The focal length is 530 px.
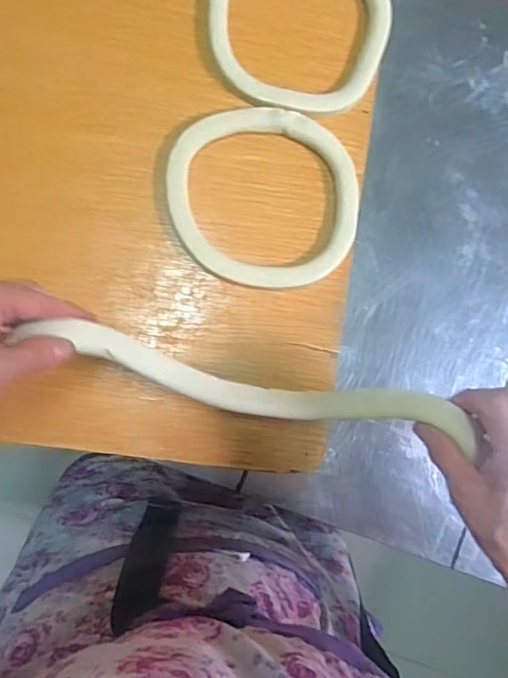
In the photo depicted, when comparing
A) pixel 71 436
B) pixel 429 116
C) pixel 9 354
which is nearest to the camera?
pixel 9 354

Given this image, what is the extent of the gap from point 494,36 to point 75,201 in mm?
461

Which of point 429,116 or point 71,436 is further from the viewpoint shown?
point 429,116

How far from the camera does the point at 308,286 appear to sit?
509mm

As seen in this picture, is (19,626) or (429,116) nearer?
(19,626)

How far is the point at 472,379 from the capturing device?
0.53 metres

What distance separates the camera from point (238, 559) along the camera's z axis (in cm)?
41.3

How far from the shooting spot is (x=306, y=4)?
0.52 metres

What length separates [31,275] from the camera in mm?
487

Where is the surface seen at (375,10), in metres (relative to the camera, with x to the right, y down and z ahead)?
(0.118, -0.320, 0.517)

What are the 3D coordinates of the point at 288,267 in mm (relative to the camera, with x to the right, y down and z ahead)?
(33, -68, 508)

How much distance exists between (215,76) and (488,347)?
38.1 cm

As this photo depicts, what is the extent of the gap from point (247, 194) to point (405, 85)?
0.20m

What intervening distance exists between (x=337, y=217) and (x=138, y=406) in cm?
25.9

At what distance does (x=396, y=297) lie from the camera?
528 millimetres

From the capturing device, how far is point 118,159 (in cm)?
50.3

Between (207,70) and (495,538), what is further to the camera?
(207,70)

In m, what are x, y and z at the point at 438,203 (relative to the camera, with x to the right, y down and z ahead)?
(0.187, -0.138, 0.538)

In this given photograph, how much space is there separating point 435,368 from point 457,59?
320 mm

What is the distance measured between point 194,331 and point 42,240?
16.2 centimetres

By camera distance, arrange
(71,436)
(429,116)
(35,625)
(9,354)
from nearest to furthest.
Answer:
(9,354) < (35,625) < (71,436) < (429,116)

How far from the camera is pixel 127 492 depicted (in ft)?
1.98

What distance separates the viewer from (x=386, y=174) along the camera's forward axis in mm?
533
